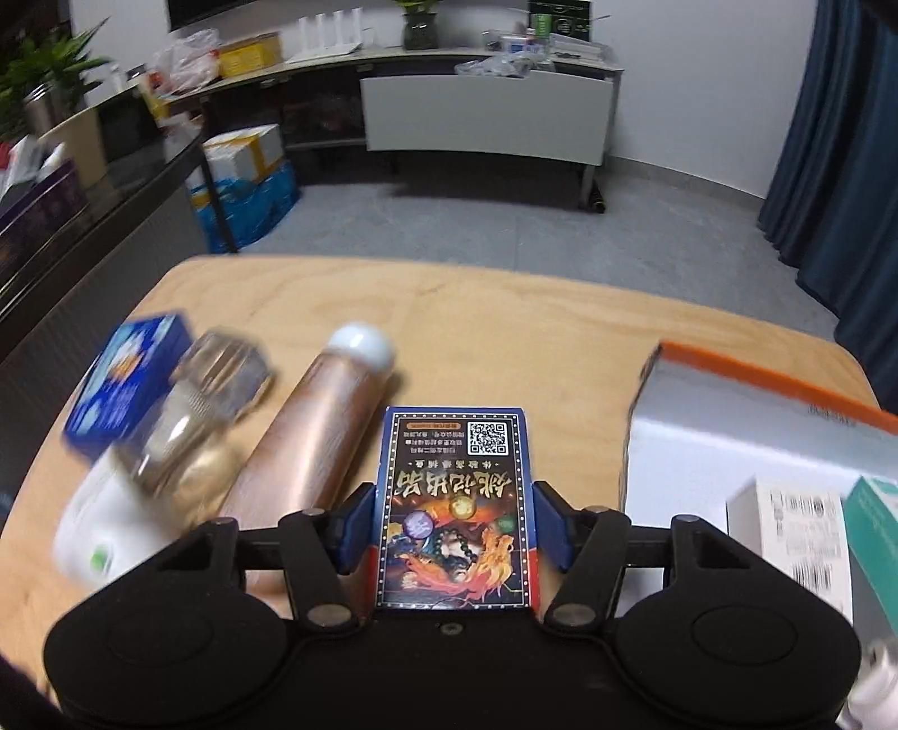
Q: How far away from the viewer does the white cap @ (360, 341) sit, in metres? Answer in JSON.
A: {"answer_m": 0.175}
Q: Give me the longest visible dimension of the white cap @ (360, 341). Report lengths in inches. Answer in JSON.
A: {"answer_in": 1.1}
